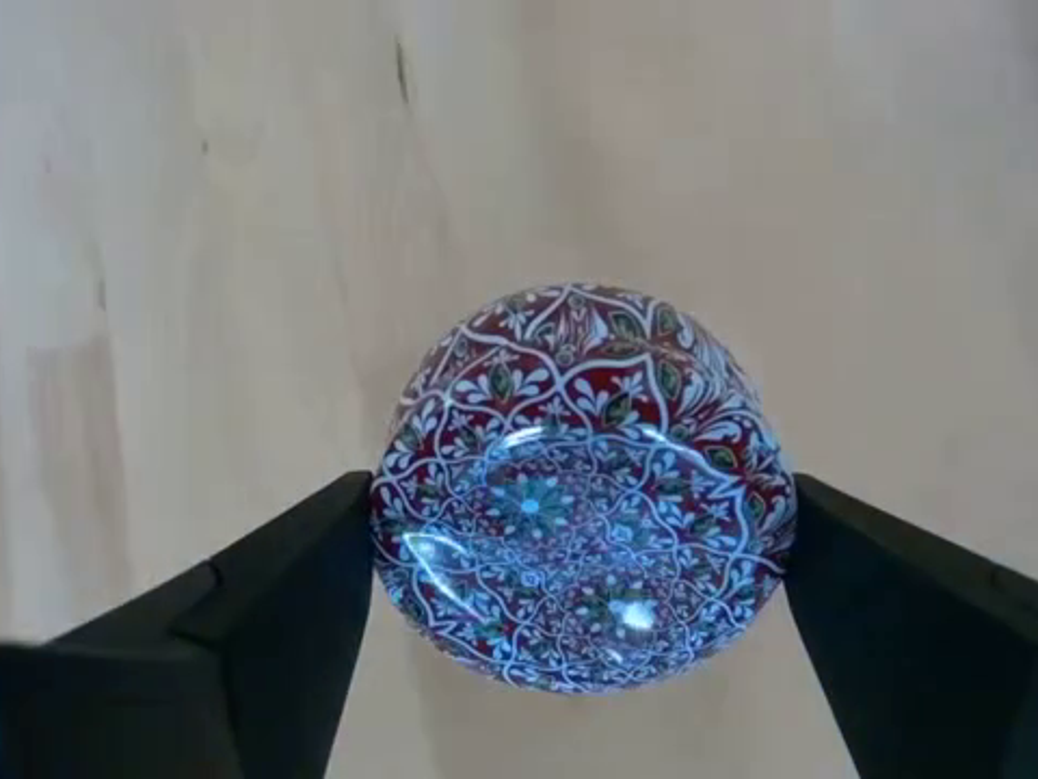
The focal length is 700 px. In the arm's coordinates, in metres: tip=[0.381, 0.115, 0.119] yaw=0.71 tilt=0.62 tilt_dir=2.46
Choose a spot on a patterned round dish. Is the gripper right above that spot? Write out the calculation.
Patterned round dish: at (587, 490)
Where the gripper would land: (585, 505)
Error right in the picture ≈ 0.001 m
Error up in the picture ≈ 0.001 m
Picture right, in the arm's axes = (cos(yaw), sin(yaw)) = (cos(0.71), sin(0.71)) = (0.758, 0.652)
Picture up, in the arm's axes = (-sin(yaw), cos(yaw)) = (-0.652, 0.758)
Move = error right · picture right + error up · picture up = 0.001 · (0.758, 0.652) + 0.001 · (-0.652, 0.758) = (0.000, 0.001) m
Goal = tip + move = (0.381, 0.115) + (0.000, 0.001) = (0.381, 0.116) m
Length of the move = √(0.000² + 0.001²) = 0.001 m
Lined up (within 0.02 m)? 0.001 < 0.02, so yes
